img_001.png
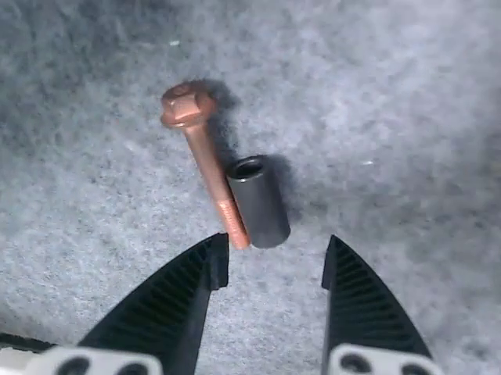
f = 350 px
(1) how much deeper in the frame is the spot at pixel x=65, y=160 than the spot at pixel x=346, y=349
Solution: approx. 73mm
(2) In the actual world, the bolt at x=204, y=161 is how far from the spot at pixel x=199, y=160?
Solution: approx. 2mm
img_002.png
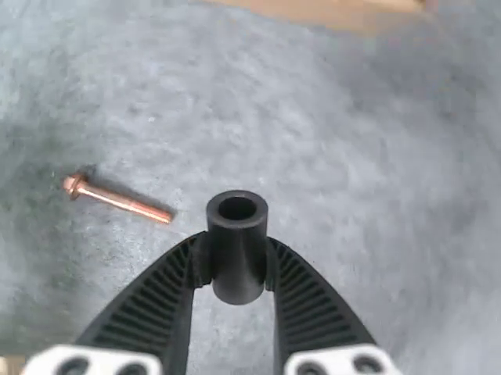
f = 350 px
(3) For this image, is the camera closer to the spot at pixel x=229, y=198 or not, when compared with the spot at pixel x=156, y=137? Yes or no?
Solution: yes
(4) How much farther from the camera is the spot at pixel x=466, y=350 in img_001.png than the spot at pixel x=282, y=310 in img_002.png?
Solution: 94mm
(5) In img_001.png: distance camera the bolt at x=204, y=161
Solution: approx. 130mm
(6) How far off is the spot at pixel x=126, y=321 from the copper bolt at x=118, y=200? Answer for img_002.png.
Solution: approx. 169mm
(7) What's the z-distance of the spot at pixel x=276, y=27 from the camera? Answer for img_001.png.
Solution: approx. 113mm
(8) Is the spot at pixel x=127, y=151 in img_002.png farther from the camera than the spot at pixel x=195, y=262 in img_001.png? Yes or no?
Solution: yes
